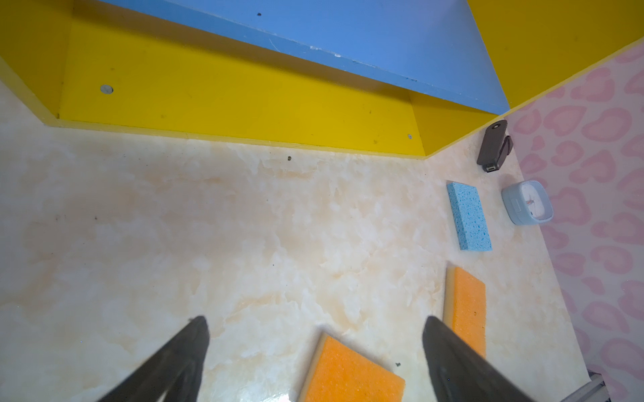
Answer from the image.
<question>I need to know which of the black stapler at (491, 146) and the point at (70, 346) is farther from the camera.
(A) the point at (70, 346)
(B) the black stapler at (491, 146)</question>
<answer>(B) the black stapler at (491, 146)</answer>
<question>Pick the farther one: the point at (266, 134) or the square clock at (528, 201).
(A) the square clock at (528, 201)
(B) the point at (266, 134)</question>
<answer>(A) the square clock at (528, 201)</answer>
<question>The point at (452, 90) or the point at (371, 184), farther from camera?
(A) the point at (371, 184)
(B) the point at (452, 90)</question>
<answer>(A) the point at (371, 184)</answer>
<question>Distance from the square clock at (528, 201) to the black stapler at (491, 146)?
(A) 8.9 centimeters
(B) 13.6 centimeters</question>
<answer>(B) 13.6 centimeters</answer>
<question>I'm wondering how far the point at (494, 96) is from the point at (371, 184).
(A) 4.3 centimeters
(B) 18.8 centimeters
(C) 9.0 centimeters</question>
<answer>(B) 18.8 centimeters</answer>
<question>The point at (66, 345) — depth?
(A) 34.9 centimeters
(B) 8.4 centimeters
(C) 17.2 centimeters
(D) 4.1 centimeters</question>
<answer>(C) 17.2 centimeters</answer>
